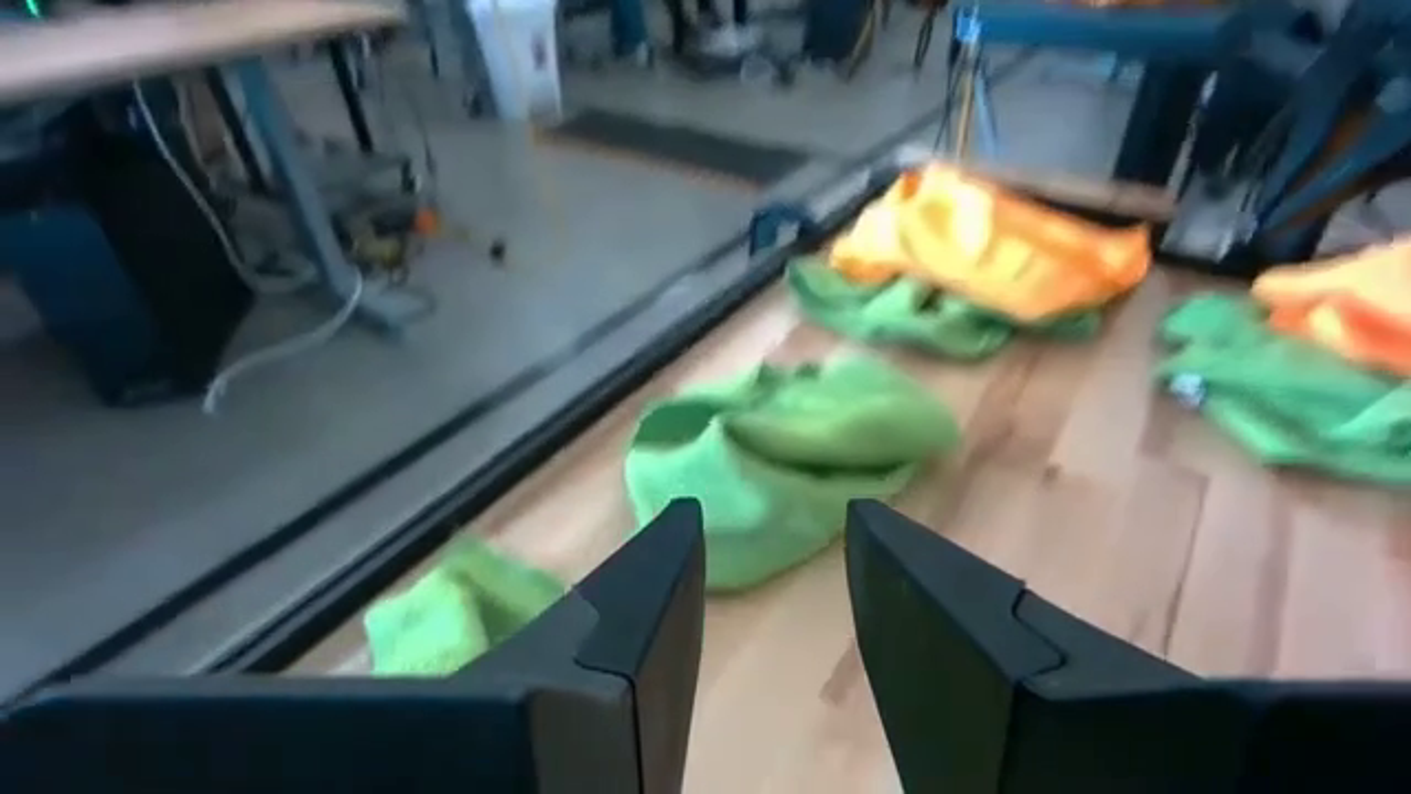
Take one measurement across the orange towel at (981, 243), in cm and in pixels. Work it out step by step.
Actual size ≈ 22.7 cm
Opposite edges: (862, 214), (1136, 282)
Size in the image = √((1136 - 862)² + (282 - 214)²) = 282 px
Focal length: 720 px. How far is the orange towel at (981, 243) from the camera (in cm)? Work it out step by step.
Depth = focal length × actual size / size in the image = 720 × 22.7 / 282 = 58.0 cm
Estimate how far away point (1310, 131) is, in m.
0.386
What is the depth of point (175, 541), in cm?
161.0
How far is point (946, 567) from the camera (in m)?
0.081
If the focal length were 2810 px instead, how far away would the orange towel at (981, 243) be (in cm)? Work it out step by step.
Depth = focal length × actual size / size in the image = 2810 × 22.7 / 282 = 226.2 cm
